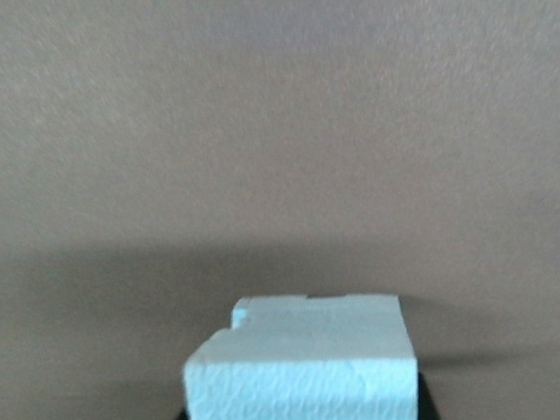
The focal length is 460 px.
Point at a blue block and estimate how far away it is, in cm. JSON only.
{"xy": [301, 393], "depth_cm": 11.7}
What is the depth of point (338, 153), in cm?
16.5
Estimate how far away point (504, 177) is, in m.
0.166
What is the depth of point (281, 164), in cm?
16.6
